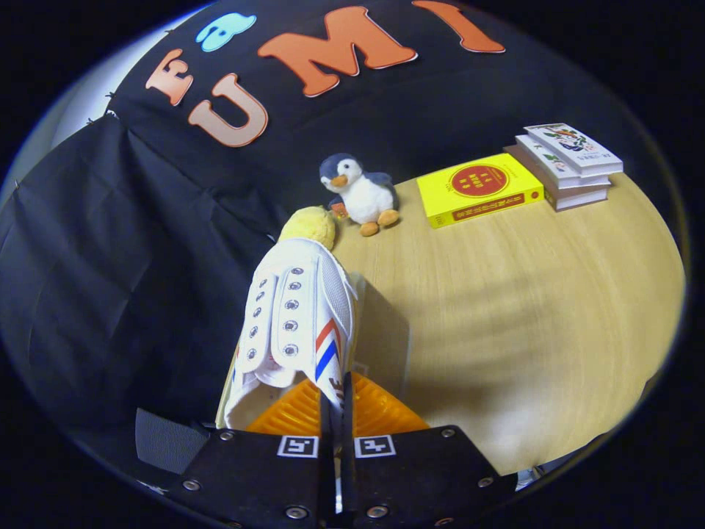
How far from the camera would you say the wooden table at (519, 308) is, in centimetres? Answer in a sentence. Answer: The distance from the camera to the wooden table at (519, 308) is 28.8 centimetres.
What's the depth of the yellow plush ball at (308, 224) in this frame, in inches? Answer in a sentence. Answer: The distance from the camera to the yellow plush ball at (308, 224) is 22.7 inches.
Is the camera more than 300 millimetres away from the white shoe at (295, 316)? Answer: No
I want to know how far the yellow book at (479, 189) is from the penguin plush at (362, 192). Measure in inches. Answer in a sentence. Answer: The real-world distance between the yellow book at (479, 189) and the penguin plush at (362, 192) is approximately 10.2 inches.
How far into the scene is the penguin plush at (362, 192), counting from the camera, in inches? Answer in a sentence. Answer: In camera coordinates, the penguin plush at (362, 192) has a depth of 20.7 inches.
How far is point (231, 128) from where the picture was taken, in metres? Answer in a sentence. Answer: Measured from the camera, point (231, 128) is 0.641 metres away.
